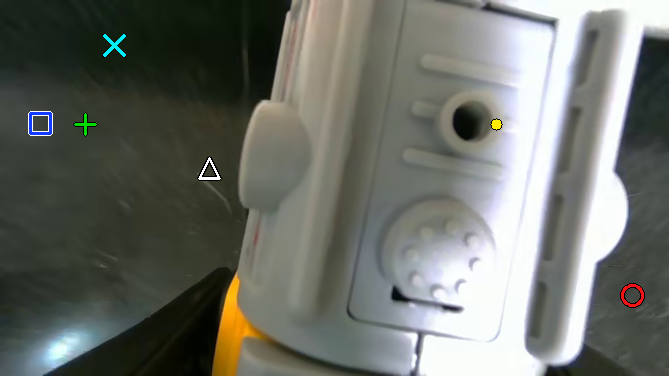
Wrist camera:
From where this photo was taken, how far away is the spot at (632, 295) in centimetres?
19.4cm

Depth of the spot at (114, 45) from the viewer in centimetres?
18.3cm

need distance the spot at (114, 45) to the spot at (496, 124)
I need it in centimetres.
20.5cm

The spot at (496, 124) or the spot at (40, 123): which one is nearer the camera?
the spot at (496, 124)

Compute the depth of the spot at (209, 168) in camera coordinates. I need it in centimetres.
18.1cm

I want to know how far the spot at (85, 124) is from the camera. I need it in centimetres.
17.8cm

